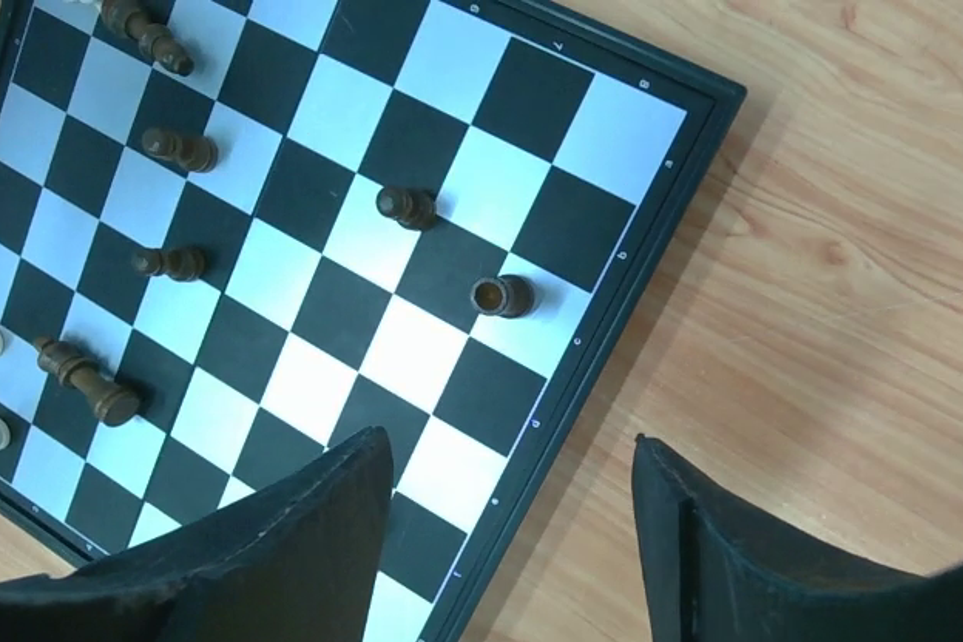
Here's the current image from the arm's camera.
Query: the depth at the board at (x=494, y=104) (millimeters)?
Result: 246
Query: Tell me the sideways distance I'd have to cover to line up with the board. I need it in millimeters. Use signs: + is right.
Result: -10
